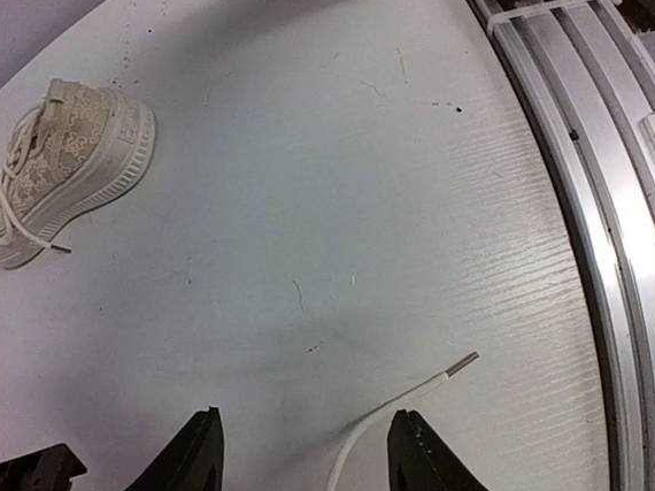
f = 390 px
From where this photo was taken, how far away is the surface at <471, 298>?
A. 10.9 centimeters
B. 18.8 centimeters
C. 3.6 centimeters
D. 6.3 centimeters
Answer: B
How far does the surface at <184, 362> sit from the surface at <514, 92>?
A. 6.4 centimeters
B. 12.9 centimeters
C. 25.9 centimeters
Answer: C
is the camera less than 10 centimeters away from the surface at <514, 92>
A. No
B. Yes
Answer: A
